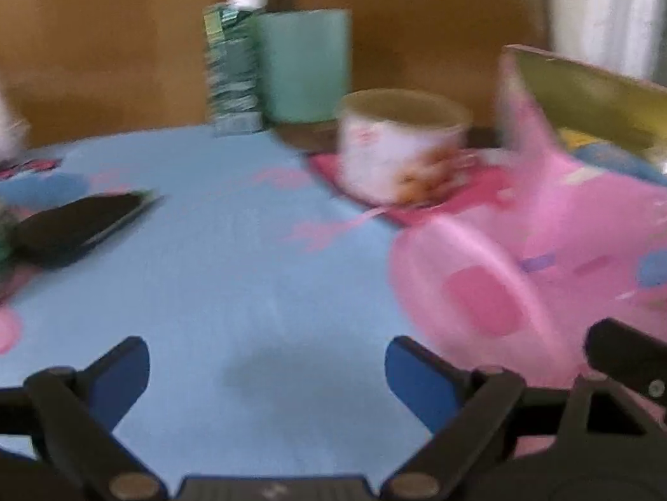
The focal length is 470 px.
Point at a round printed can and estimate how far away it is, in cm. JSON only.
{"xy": [396, 153], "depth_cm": 27.8}
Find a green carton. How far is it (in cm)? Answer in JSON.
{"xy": [231, 64], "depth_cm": 40.2}
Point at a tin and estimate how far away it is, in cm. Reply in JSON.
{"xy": [612, 230], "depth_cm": 19.3}
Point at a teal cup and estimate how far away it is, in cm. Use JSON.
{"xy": [307, 64], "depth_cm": 40.4}
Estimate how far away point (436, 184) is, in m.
0.289
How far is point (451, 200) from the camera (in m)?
0.301
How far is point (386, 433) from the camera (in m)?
0.158
